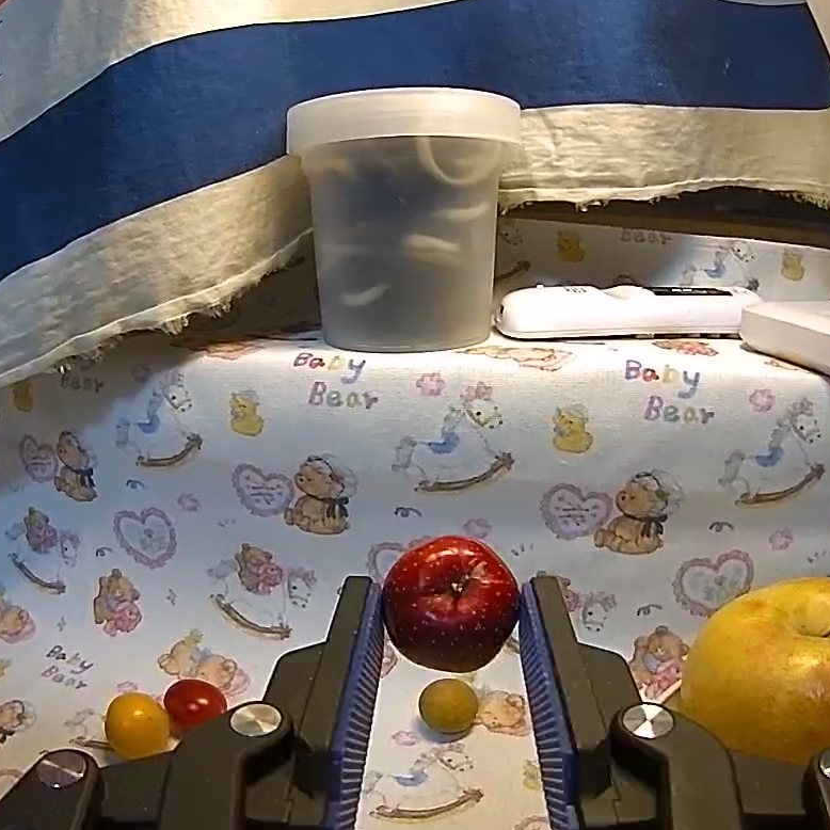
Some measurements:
Prompt: If your gaze crosses the photo side to side and lands on the big yellow apple @ (803,667) earlier than the red apple @ (448,594), which edge is it heading toward, right or left?
Response: left

Prompt: If x increases rightward in the image, is the image x of the red apple @ (448,594) minus the image x of the big yellow apple @ (803,667) negative or positive?
Response: negative

